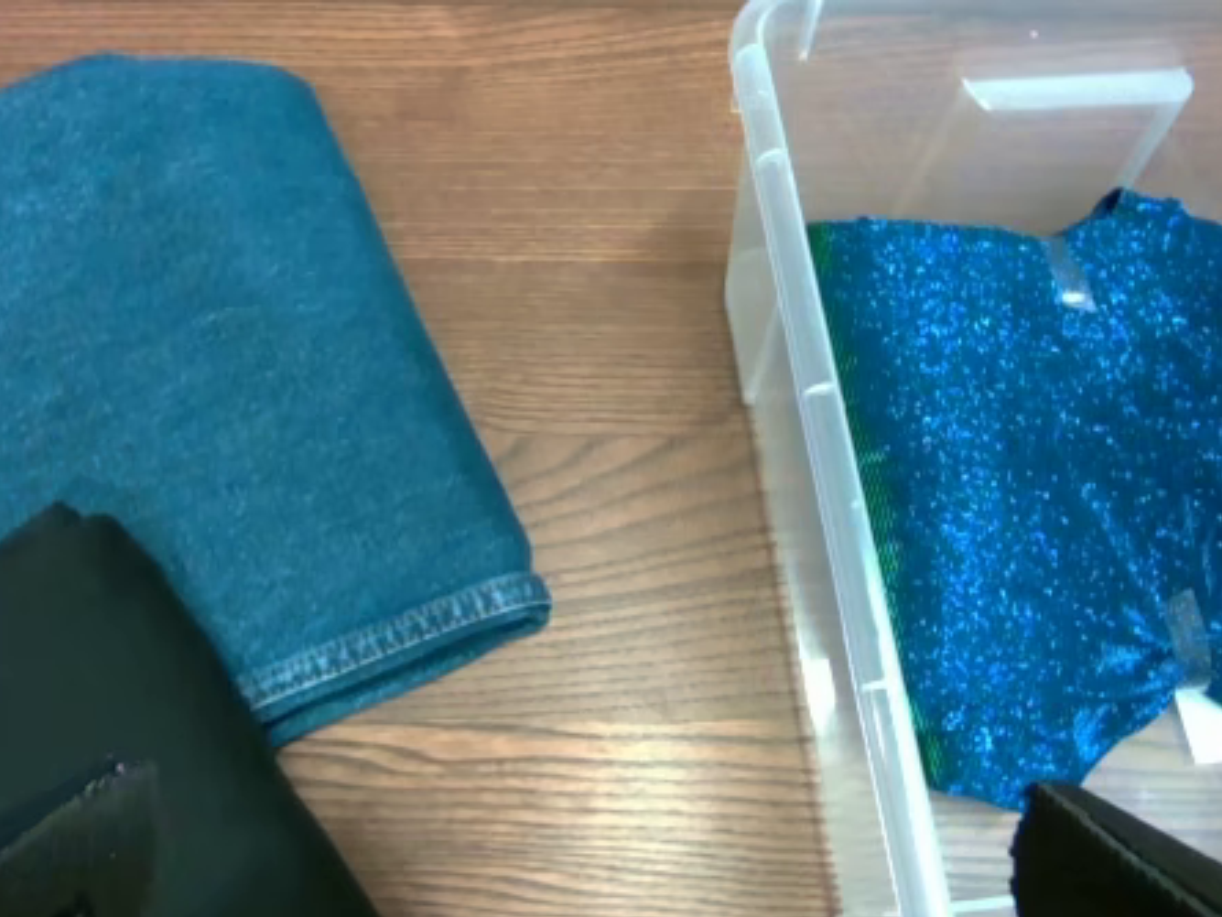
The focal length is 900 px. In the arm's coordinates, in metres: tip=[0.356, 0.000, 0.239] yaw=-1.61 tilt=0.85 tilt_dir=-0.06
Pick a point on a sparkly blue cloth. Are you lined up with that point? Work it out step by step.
Sparkly blue cloth: at (1138, 547)
Going straight down, the gripper lands at: (561, 846)
Error right in the image ~ 0.211 m
Error up in the image ~ 0.104 m
Image right, in the arm's axes = (cos(yaw), sin(yaw)) = (cos(-1.61), sin(-1.61)) = (-0.039, -0.999)
Image up, in the arm's axes = (-sin(yaw), cos(yaw)) = (0.999, -0.039)
Move = error right * image right + error up * image up = 0.211 * (-0.039, -0.999) + 0.104 * (0.999, -0.039) = (0.096, -0.215) m
Target = tip + move = (0.356, 0.000) + (0.096, -0.215) = (0.452, -0.215) m
Length of the move = sqrt(0.096**2 + (-0.215)**2) = 0.235 m
Lined up (within 0.02 m)? 0.235 >= 0.02, so no
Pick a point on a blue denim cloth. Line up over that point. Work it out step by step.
Blue denim cloth: at (94, 325)
Going straight down, the gripper lands at: (561, 846)
Error right in the image ~ -0.182 m
Error up in the image ~ 0.180 m
Image right, in the arm's axes = (cos(yaw), sin(yaw)) = (cos(-1.61), sin(-1.61)) = (-0.039, -0.999)
Image up, in the arm's axes = (-sin(yaw), cos(yaw)) = (0.999, -0.039)
Move = error right * image right + error up * image up = -0.182 * (-0.039, -0.999) + 0.180 * (0.999, -0.039) = (0.187, 0.175) m
Target = tip + move = (0.356, 0.000) + (0.187, 0.175) = (0.543, 0.175) m
Length of the move = sqrt(0.187**2 + 0.175**2) = 0.256 m
Lined up to begin with (within 0.02 m)? 0.256 >= 0.02, so no
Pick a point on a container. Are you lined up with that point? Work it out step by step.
Container: at (929, 111)
Going straight down, the gripper lands at: (561, 846)
Error right in the image ~ 0.135 m
Error up in the image ~ 0.262 m
Image right, in the arm's axes = (cos(yaw), sin(yaw)) = (cos(-1.61), sin(-1.61)) = (-0.039, -0.999)
Image up, in the arm's axes = (-sin(yaw), cos(yaw)) = (0.999, -0.039)
Move = error right * image right + error up * image up = 0.135 * (-0.039, -0.999) + 0.262 * (0.999, -0.039) = (0.256, -0.145) m
Target = tip + move = (0.356, 0.000) + (0.256, -0.145) = (0.612, -0.145) m
Length of the move = sqrt(0.256**2 + (-0.145)**2) = 0.294 m
Lined up (within 0.02 m)? 0.294 >= 0.02, so no
